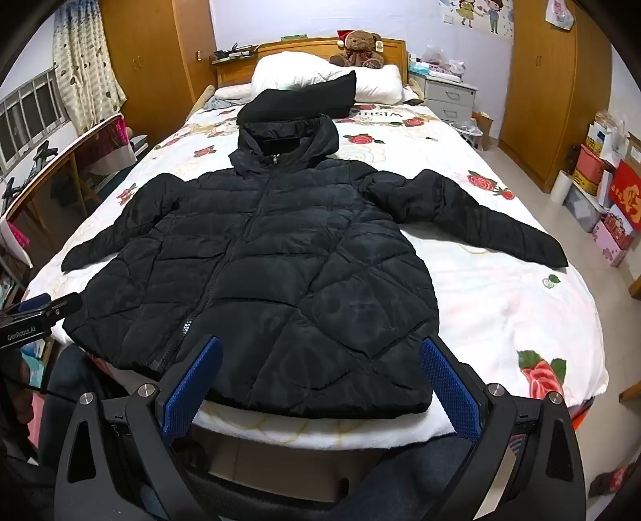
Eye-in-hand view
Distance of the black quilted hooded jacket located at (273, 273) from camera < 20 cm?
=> no
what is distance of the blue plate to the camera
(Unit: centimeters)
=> This photo doesn't show any blue plate.
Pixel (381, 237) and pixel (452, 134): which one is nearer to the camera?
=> pixel (381, 237)
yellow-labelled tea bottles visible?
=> no
